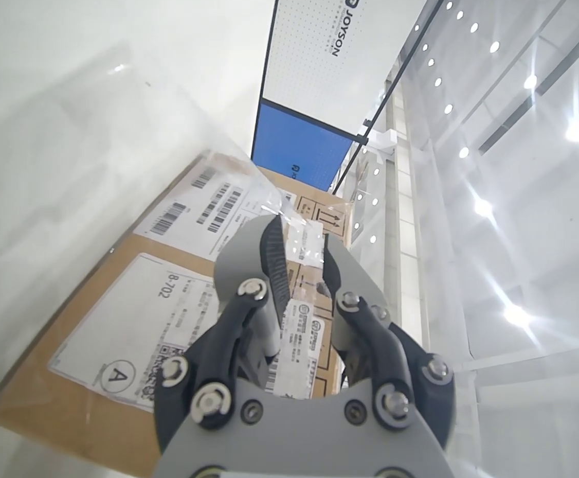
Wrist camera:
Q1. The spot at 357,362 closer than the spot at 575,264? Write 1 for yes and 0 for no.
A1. 1

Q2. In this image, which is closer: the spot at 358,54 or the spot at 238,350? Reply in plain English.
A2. The spot at 238,350 is in front.

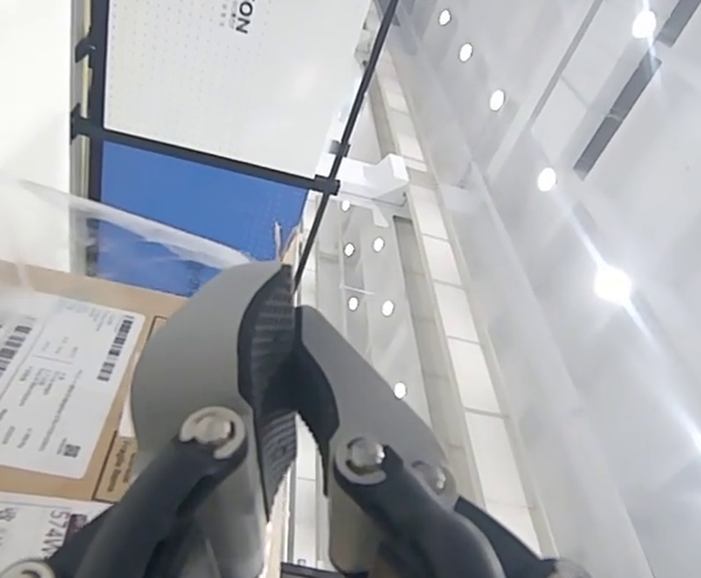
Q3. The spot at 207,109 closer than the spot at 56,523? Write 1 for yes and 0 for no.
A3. 0

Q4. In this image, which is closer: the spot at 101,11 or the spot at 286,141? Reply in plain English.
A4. The spot at 101,11 is in front.

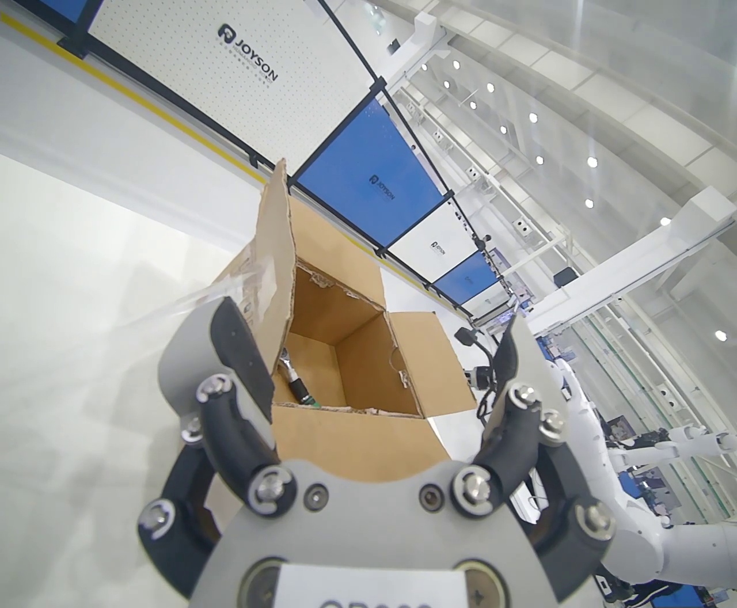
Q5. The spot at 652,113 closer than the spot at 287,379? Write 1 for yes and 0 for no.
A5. 0

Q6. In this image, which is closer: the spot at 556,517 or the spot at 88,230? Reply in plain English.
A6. The spot at 556,517 is in front.

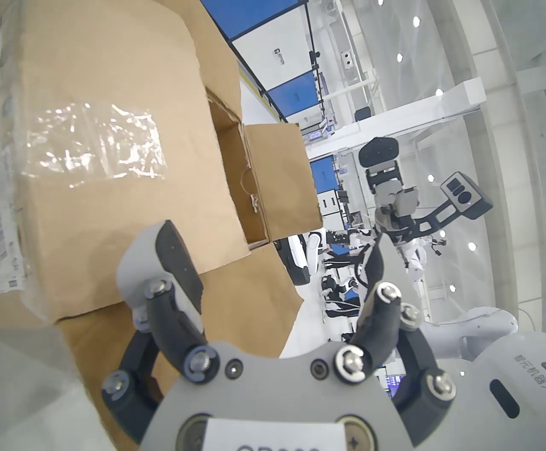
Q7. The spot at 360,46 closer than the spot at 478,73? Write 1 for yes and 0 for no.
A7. 0

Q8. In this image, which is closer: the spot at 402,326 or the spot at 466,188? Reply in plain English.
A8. The spot at 402,326 is in front.

